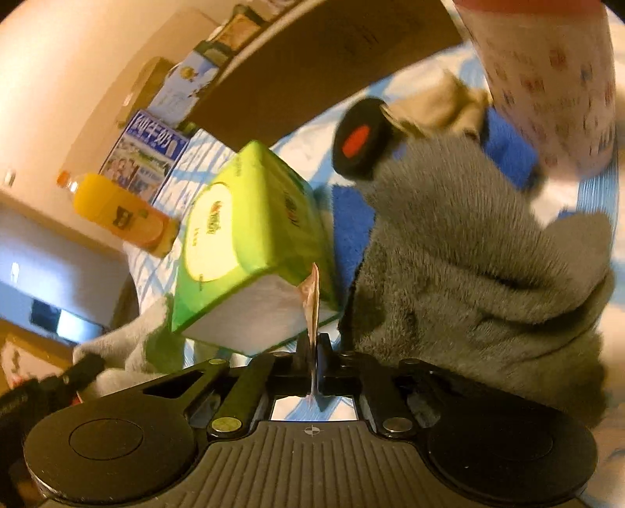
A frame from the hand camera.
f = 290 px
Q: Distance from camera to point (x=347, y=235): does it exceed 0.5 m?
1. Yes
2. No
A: 2
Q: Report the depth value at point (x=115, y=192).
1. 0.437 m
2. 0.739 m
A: 1
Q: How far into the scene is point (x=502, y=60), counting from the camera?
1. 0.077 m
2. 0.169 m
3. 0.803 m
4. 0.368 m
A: 1
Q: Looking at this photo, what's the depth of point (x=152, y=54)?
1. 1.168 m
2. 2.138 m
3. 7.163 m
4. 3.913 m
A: 1
